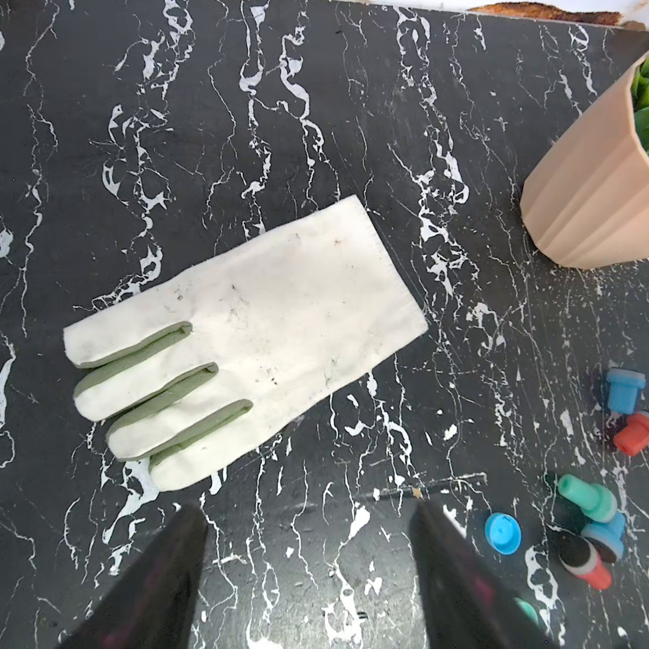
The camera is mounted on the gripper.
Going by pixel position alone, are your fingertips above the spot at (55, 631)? yes
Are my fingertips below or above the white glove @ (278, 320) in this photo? below
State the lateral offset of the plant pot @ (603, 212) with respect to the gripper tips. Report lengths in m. right by 0.218 meters
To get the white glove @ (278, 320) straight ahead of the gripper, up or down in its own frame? down
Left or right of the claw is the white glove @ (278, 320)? left
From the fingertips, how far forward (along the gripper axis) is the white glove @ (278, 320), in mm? approx. 190 millimeters
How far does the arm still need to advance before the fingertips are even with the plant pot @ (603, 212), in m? approx. 0.212 meters
